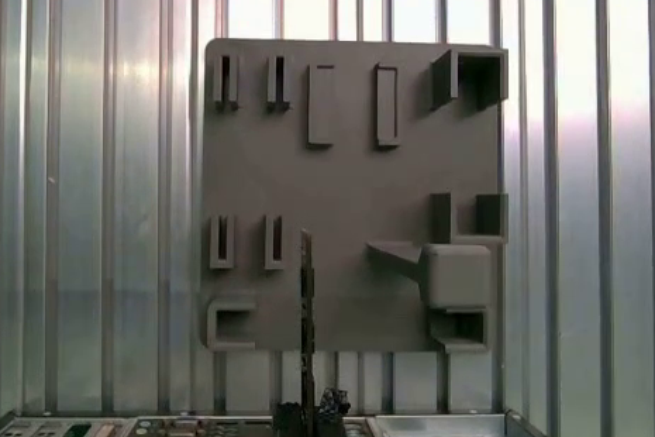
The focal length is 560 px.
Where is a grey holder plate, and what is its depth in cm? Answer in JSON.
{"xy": [361, 144], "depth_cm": 39.2}
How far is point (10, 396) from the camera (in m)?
0.390
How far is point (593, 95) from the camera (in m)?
0.402
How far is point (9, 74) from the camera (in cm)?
39.4
